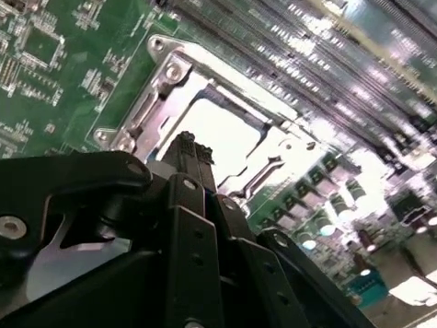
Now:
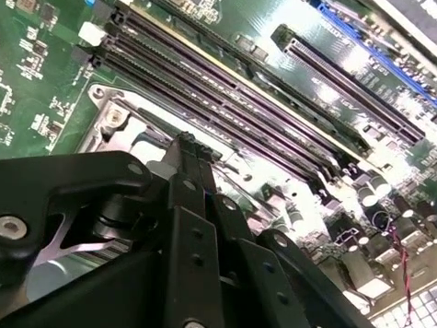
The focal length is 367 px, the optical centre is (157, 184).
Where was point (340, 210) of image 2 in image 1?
[407, 188]
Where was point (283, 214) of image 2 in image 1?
[342, 191]
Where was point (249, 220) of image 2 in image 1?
[307, 196]
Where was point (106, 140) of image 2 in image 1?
[162, 98]
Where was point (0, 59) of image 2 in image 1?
[55, 5]
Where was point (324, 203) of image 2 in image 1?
[397, 174]
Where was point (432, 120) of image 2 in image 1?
out of view
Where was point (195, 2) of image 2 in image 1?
out of view
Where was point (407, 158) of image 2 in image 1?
out of view
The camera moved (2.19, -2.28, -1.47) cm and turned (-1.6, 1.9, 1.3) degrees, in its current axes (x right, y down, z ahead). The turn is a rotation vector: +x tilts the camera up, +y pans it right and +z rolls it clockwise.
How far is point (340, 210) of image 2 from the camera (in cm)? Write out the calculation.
Same point in image 1: (407, 188)
Lens distortion: small
Without the rotation = (407, 188) rotated by (1.6, -1.9, -1.3) degrees = (390, 172)
Disparity in x = 390 - 340 = 50 px
Pixels from centre = 390 - 157 = 233 px
Depth = (focal length × move right - pixels from centre × move ahead) / disparity = (367 × 2.19 - 233 × (-1.47)) / 50 = (803.73 - (-342.51)) / 50 = 1146.24 / 50 = 22.9 cm
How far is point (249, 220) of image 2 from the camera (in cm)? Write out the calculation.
Same point in image 1: (307, 196)
Lens distortion: small
Without the rotation = (307, 196) rotated by (1.6, -1.9, -1.3) degrees = (293, 182)
Disparity in x = 293 - 249 = 44 px
Pixels from centre = 293 - 157 = 136 px
Depth = (focal length × move right - pixels from centre × move ahead) / disparity = (367 × 2.19 - 136 × (-1.47)) / 44 = (803.73 - (-199.92)) / 44 = 1003.65 / 44 = 22.8 cm
